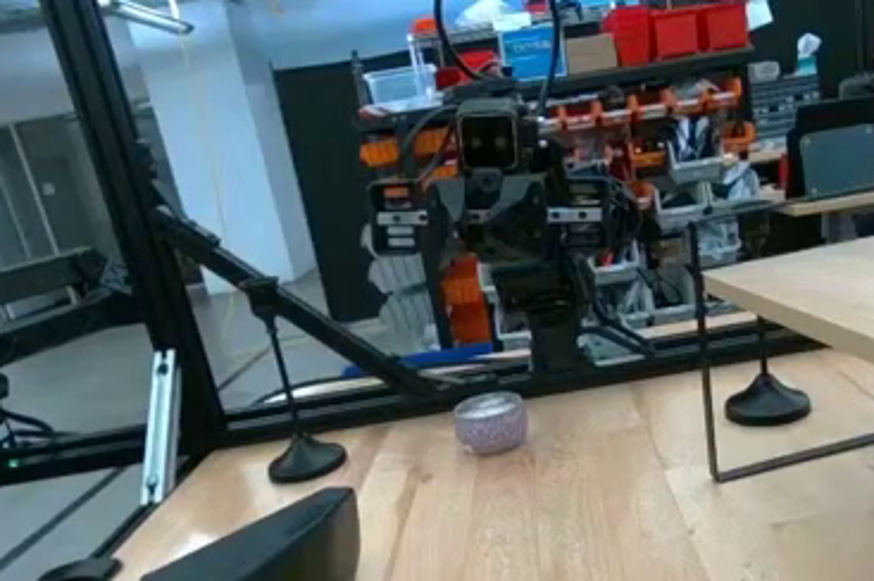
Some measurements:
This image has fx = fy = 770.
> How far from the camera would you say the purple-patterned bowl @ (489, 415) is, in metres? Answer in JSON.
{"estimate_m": 0.632}
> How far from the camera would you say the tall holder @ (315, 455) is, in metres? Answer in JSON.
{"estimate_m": 0.679}
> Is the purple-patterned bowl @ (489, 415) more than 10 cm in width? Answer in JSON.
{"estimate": false}
